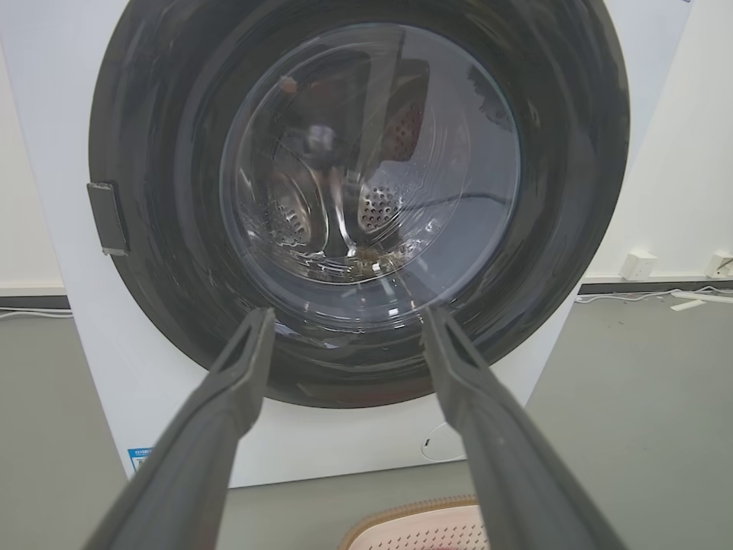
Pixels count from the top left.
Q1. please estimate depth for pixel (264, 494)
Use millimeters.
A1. 543

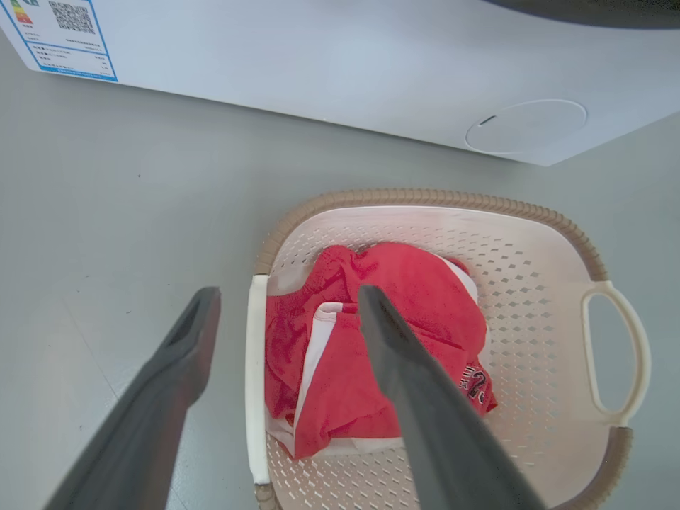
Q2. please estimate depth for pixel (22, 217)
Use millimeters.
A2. 266

